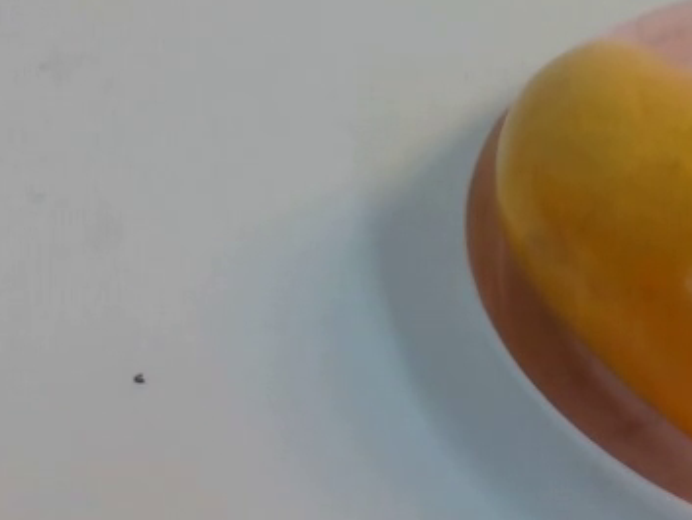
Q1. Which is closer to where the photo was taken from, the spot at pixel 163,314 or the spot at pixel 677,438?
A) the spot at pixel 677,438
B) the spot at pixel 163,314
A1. A)

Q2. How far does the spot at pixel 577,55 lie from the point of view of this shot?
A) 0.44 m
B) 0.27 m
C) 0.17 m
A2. B)

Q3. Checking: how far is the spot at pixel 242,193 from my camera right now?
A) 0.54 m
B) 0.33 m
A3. B)

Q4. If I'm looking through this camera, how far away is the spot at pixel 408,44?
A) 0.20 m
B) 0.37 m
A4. B)

